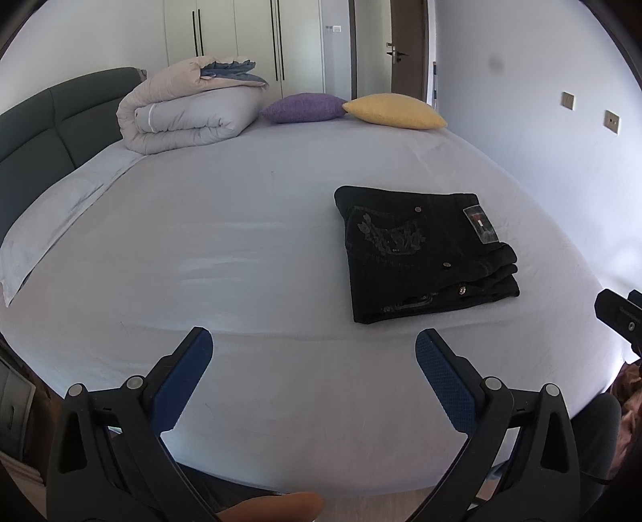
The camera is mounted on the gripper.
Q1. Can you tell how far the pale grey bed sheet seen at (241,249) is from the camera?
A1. approximately 13.8 inches

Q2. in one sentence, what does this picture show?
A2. a pair of gripper arms in front of a bed with a folded black garment, a bundled duvet and a couple of cushions on it.

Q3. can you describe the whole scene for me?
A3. it's a bedroom seen through a wide-angle lens, with a big bed covered in a pale sheet and a folded black garment lying on it. a bundled duvet and two cushions, one purple and one yellow, sit toward the far side, with white cupboards and a doorway behind them. two dark gripper arms with blue pads reach in from the bottom of the view.

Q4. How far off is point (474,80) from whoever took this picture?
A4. approximately 53.4 inches

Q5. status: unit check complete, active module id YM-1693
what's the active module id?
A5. the active module id is YM-1693.

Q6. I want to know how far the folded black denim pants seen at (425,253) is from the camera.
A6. approximately 11.4 inches

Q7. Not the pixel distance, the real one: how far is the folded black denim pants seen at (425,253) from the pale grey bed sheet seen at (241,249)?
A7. approximately 10.0 inches

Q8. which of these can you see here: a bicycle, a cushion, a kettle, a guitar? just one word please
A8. cushion

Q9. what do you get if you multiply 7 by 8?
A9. 7 times 8 is 56.

